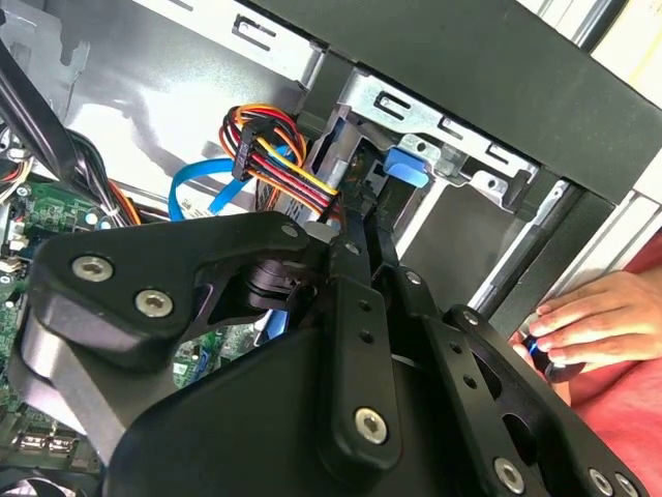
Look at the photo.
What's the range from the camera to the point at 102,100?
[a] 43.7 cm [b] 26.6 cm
[b] 26.6 cm
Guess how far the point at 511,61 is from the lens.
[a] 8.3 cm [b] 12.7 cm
[b] 12.7 cm
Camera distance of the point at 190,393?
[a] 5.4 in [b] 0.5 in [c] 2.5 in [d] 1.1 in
[c] 2.5 in
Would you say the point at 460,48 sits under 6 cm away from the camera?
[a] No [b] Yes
[a] No
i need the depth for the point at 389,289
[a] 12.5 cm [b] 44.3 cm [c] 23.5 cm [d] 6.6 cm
[a] 12.5 cm
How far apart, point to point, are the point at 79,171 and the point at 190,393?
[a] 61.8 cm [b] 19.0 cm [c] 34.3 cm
[b] 19.0 cm
